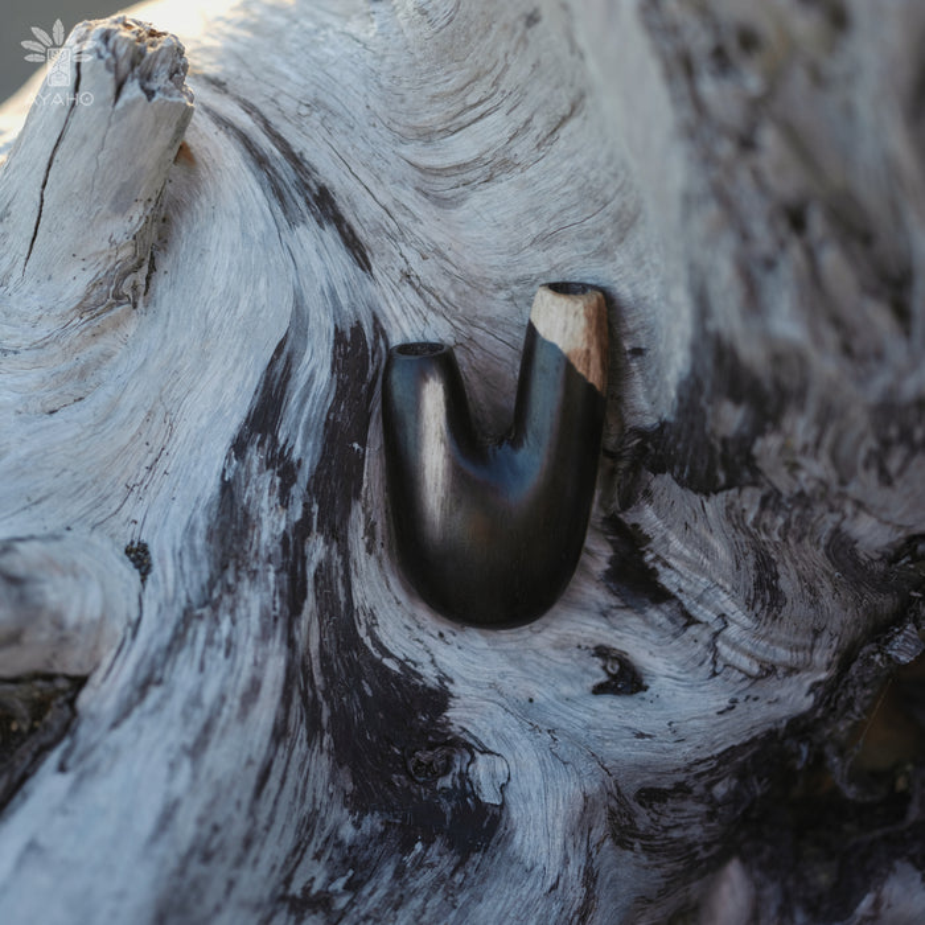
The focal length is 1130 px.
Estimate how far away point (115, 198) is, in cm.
27.5
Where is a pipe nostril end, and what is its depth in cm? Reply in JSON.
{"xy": [420, 349], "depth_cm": 26.5}
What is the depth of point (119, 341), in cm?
27.9
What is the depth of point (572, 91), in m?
0.255
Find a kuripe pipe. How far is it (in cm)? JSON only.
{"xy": [504, 484], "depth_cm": 25.6}
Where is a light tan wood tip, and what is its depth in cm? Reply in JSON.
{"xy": [575, 327], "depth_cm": 25.4}
